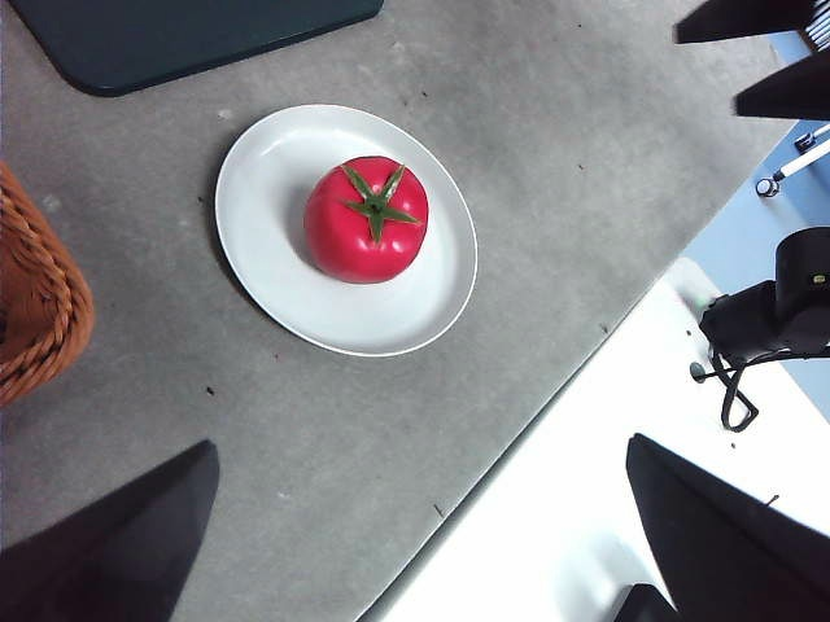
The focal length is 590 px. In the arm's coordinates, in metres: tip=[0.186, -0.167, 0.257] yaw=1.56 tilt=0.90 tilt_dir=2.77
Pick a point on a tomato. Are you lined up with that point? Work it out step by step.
Tomato: pixel (366, 220)
Where the gripper would land, going straight down: (248, 549)
Gap right in the picture ≈ 0.036 m
Gap up in the picture ≈ 0.180 m
Picture right, in the arm's axes = (cos(yaw), sin(yaw)) = (cos(1.56), sin(1.56)) = (0.011, 1.000)
Picture up, in the arm's axes = (-sin(yaw), cos(yaw)) = (-1.000, 0.011)
Move = gap right · picture right + gap up · picture up = 0.036 · (0.011, 1.000) + 0.180 · (-1.000, 0.011) = (-0.180, 0.038) m
New position = tip + move = (0.186, -0.167) + (-0.180, 0.038) = (0.006, -0.129) m
Length of the move = √((-0.180)² + 0.038²) = 0.184 m
Lined up (within 0.02 m)? 0.184 ≥ 0.02, so no
